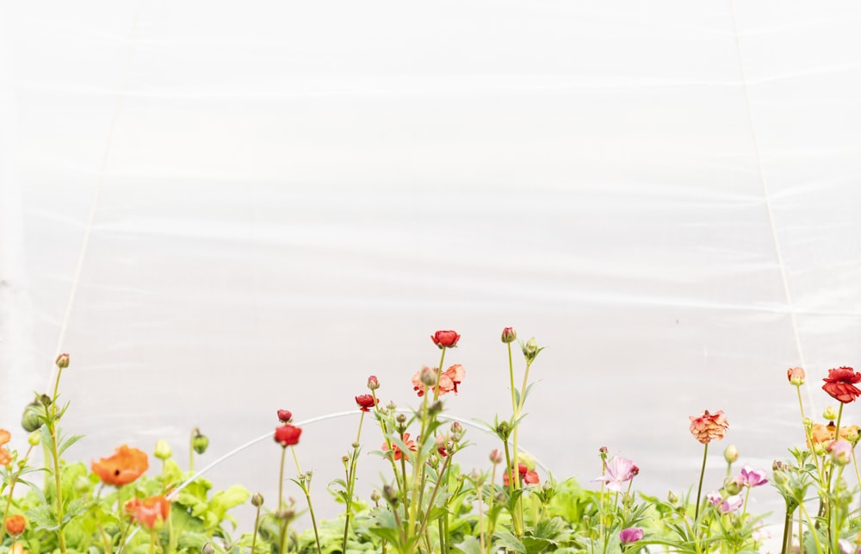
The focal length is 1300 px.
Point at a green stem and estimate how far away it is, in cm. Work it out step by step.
Location: (701, 482)
Opposite edges: (695, 520), (707, 443)
Span in the image = √((707 − 695)² + (520 − 443)²) = 78 px
Real span ≈ 11.8 cm
Depth = focal length × real span ÷ span in the image = 1300 × 11.8 ÷ 78 = 196.7 cm
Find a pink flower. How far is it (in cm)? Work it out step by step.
Location: (444, 380)
Opposite edges: (412, 386), (466, 374)
Span in the image = √((466 − 412)² + (386 − 374)²) = 55 px
Real span ≈ 8.1 cm
Depth = focal length × real span ÷ span in the image = 1300 × 8.1 ÷ 55 = 191.5 cm
